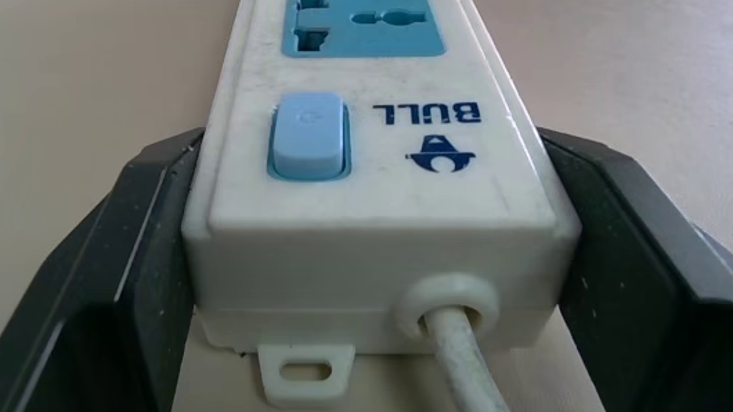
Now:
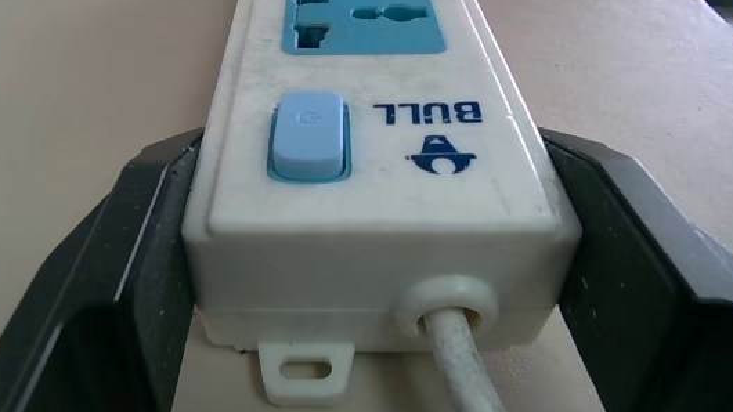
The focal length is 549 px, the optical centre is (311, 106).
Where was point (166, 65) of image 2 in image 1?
hidden
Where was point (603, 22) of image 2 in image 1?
[673, 22]
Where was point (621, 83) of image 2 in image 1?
[686, 77]
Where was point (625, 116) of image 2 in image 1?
[688, 106]
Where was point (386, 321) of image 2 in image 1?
on the gripper
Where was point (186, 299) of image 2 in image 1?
on the gripper
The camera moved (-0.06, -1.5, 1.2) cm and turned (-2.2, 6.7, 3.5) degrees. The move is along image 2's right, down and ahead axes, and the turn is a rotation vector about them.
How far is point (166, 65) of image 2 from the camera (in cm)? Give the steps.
In image 1: hidden, so can't triangulate
Estimated depth: about 16.3 cm
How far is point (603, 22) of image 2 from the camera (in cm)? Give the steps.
In image 1: (673, 22)
Lens distortion: small
With the camera's turn undone = (673, 22) rotated by (2.2, -6.7, -3.5) degrees = (583, -12)
Disparity in y = -12 - 22 = -34 px
Pixels from centre = -12 - 106 = -118 px
Depth = (focal length * move down - pixels from centre * move ahead) / disparity = (549 * (-1.5) - (-118) * 1.2) / (-34) = (-823.5 - (-141.6)) / (-34) = -681.9 / (-34) = 20.1 cm
